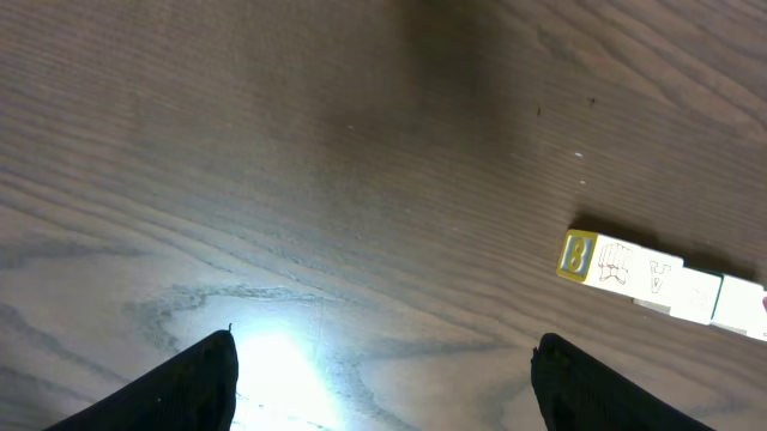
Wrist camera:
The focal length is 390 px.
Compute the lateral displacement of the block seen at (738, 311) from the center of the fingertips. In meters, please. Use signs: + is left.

-0.22

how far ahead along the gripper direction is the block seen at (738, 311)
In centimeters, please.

12

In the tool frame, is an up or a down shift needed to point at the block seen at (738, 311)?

down

